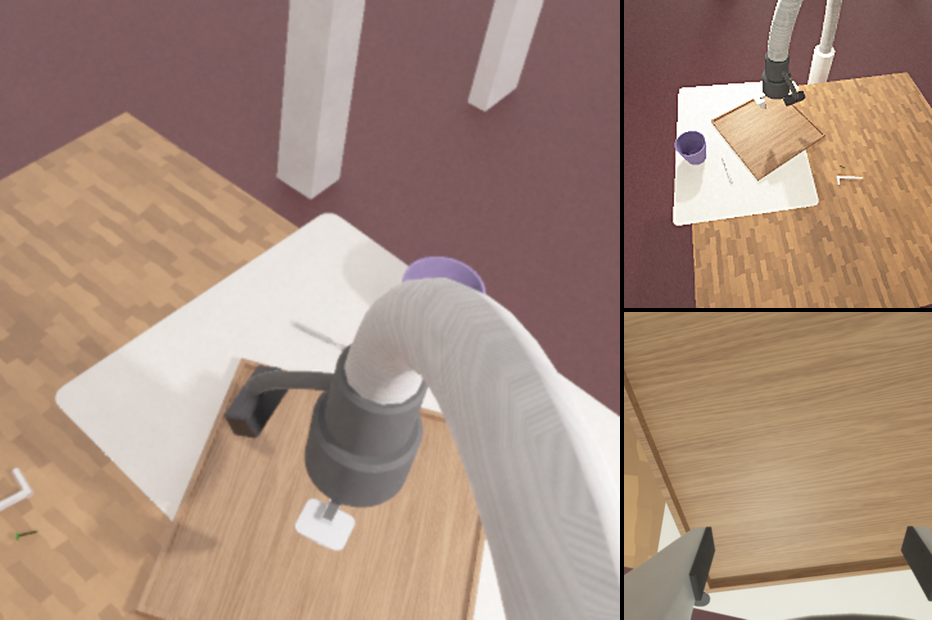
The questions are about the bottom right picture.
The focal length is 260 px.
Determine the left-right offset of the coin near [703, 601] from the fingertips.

9.2 cm to the left

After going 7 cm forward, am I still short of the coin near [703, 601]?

yes

